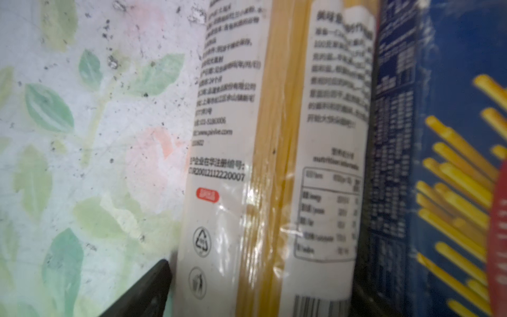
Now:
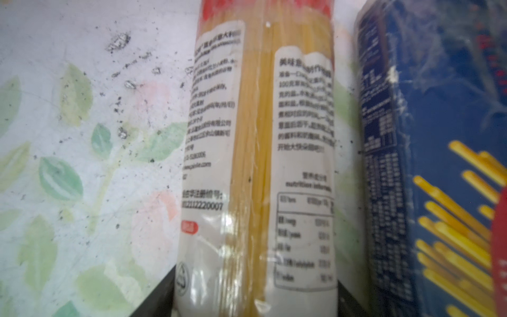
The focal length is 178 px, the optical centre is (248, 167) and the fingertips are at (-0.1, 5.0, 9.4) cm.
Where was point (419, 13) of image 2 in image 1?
out of view
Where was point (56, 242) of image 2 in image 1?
[50, 173]
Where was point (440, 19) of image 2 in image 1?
out of view
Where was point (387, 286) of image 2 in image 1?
[380, 227]
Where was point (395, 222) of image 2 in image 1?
[398, 165]
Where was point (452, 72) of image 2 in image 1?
out of view
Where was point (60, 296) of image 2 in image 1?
[59, 223]
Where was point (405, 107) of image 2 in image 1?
[432, 37]
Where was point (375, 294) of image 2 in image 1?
[366, 235]
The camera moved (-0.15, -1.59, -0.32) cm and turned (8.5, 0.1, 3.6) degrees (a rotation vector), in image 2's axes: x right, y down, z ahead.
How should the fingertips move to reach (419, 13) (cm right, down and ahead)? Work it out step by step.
In image 1: out of view, so can't triangulate
Estimated depth ≈ 8.5 cm
Right of the camera ≈ 8.1 cm
Down from the camera ≈ -6.9 cm
From the fingertips = (right, down, depth) - fingertips = (8.1, -6.9, 8.5) - (-0.1, 5.0, 9.4) = (8.2, -11.9, -0.9) cm
Between the fingers? no
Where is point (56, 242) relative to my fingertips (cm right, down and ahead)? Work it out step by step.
In image 1: (50, 173)
Lens distortion: small, but non-square pixels can throw off triangulation
Estimated depth ≈ 10.3 cm
Right of the camera ≈ -11.2 cm
Down from the camera ≈ 4.0 cm
From the fingertips = (right, down, depth) - fingertips = (-11.2, 4.0, 10.3) - (-0.1, 5.0, 9.4) = (-11.1, -1.0, 0.9) cm
Between the fingers? no
